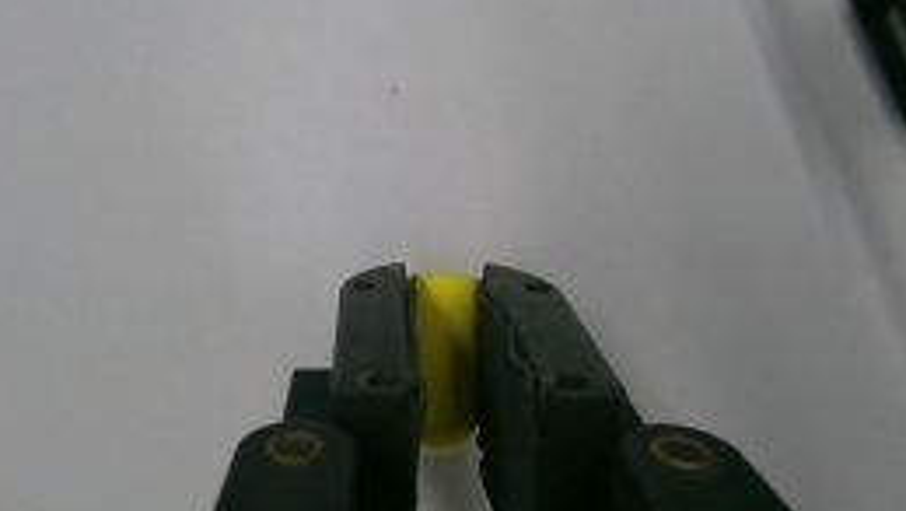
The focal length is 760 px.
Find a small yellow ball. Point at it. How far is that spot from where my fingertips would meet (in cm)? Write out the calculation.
Where the fingertips would meet: pixel (426, 313), depth ≈ 11.2 cm
Small yellow ball: pixel (442, 365), depth ≈ 9.3 cm
Forward = object depth - fingertip depth = 9.3 - 11.2 = -1.9 cm
Right of the fingertips ≈ 0.1 cm
Down from the fingertips ≈ 0.5 cm
Distance = √(forward² + right² + down²) = √((-1.9)² + 0.1² + 0.5²) = 2.0 cm
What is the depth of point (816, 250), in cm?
12.4
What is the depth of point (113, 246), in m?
0.132
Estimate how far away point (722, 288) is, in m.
0.124
